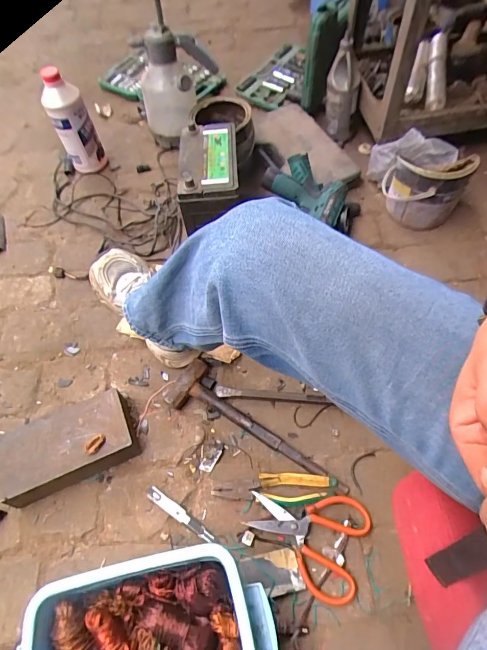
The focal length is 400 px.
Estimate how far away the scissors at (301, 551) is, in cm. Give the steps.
Edges: (245, 524), (372, 524)
Real size parallel to the image plane: about 19.9 cm
Size in pixels = 372 - 245 = 127 px
Distance = focal length * real size / size in pixels = 400 * 19.9 / 127 = 62.7 cm
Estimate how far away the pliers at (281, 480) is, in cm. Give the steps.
Edges: (212, 489), (337, 489)
Real size parallel to the image plane: about 20.5 cm
Size in pixels = 337 - 212 = 125 px
Distance = focal length * real size / size in pixels = 400 * 20.5 / 125 = 65.6 cm
